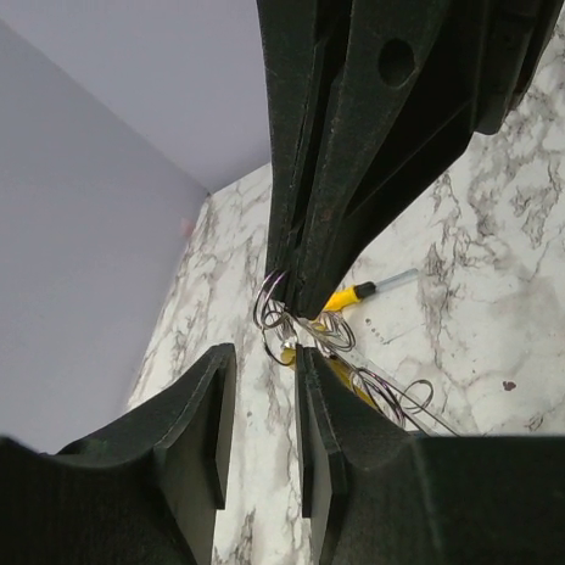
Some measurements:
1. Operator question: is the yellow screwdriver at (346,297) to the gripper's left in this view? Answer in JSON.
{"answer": false}
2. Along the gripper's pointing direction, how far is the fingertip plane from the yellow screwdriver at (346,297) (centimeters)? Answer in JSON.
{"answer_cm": 23.6}
